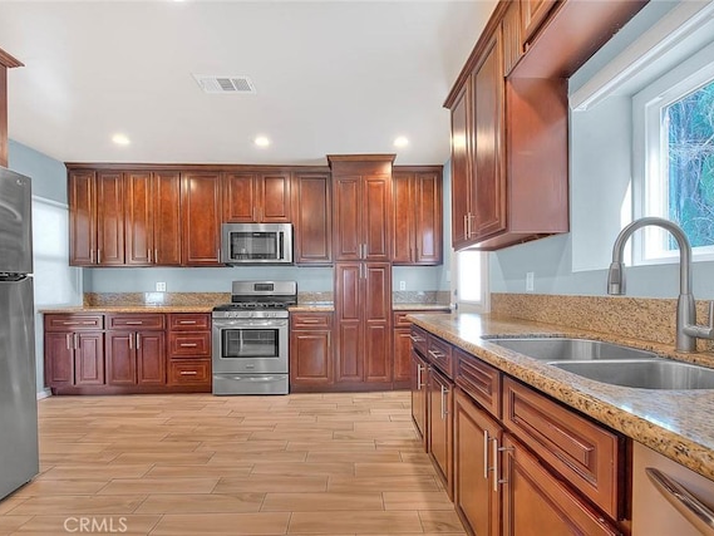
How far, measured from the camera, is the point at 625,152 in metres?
1.86

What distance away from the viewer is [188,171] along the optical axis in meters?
4.39

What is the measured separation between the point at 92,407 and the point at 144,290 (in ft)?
4.55

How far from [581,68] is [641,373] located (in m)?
1.39

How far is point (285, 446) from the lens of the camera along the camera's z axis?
2786 mm

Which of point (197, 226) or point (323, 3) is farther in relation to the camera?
point (197, 226)

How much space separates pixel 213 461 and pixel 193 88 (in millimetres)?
2441

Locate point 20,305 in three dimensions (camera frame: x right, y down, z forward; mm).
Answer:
(-1839, 206, 2189)

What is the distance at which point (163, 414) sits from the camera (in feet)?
11.5

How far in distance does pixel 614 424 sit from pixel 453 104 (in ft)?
7.70

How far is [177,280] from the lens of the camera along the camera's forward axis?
4.66 m

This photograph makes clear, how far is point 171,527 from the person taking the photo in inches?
73.6

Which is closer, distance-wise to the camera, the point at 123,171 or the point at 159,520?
the point at 159,520

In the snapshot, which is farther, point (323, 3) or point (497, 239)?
point (497, 239)

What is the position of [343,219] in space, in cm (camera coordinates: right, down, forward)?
(-15, -52, 422)

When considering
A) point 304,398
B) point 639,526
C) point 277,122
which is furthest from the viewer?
point 304,398

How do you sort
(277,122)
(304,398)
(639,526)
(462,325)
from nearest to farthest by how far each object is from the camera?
1. (639,526)
2. (462,325)
3. (277,122)
4. (304,398)

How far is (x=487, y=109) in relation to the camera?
2.06 meters

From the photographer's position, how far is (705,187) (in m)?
1.50

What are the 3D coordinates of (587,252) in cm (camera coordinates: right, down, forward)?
(111, -7, 192)

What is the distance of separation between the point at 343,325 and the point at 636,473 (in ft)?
11.7

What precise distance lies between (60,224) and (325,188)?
282 cm

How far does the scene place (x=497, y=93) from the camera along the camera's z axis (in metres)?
1.92
